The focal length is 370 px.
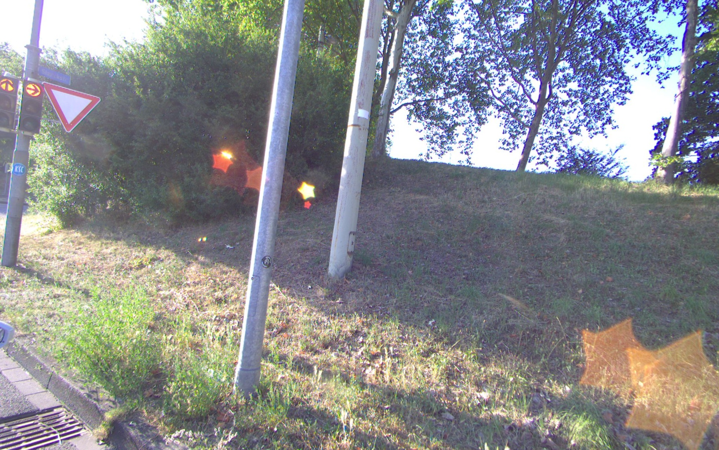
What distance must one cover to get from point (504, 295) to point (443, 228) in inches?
114

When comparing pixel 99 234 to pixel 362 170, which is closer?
pixel 362 170

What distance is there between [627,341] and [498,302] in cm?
142

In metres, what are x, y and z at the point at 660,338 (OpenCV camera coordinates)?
(3.24, 1.08, 4.00)

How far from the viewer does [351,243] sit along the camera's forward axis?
565 cm

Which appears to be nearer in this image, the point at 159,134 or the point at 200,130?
the point at 159,134

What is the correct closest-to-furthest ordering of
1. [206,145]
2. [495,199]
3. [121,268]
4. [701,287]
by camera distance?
[701,287]
[121,268]
[206,145]
[495,199]

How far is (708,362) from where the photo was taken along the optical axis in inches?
142

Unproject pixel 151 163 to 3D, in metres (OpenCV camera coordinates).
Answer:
(-5.19, -1.70, 9.16)

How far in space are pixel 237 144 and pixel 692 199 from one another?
421 inches

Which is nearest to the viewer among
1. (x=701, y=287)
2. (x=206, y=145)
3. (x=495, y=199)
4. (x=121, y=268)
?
(x=701, y=287)

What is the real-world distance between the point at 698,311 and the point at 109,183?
11.9 m

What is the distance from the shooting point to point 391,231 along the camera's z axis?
7738 mm

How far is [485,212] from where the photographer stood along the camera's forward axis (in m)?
8.66

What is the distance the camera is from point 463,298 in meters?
5.05

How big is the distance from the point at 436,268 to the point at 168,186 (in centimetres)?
638

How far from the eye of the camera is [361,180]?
18.8ft

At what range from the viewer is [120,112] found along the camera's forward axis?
8659mm

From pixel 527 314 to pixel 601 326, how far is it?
2.57ft

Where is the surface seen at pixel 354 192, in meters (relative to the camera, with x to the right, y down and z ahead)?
(-0.10, -0.63, 5.62)

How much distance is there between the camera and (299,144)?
9.90 metres

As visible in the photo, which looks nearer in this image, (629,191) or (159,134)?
(159,134)

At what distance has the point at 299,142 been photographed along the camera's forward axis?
972cm
